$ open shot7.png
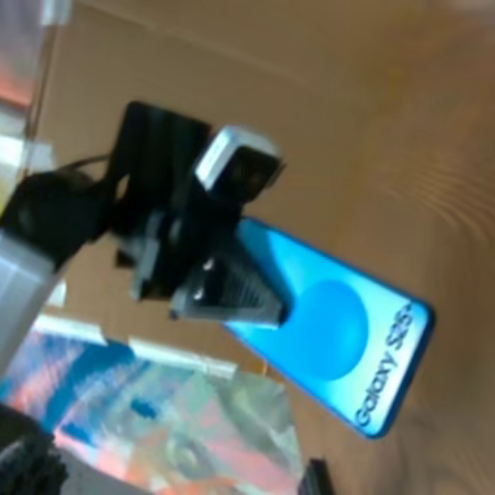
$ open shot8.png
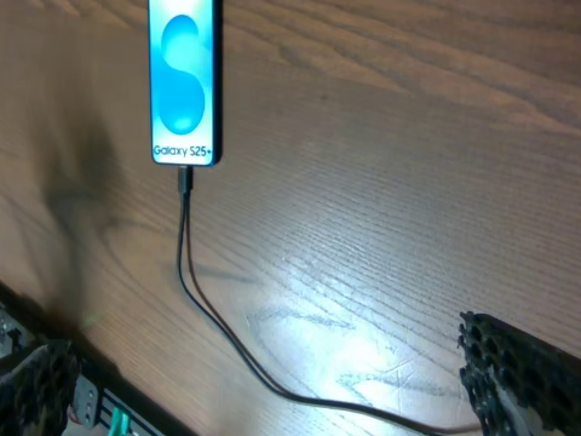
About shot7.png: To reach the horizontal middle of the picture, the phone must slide left.
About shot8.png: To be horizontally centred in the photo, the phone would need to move right.
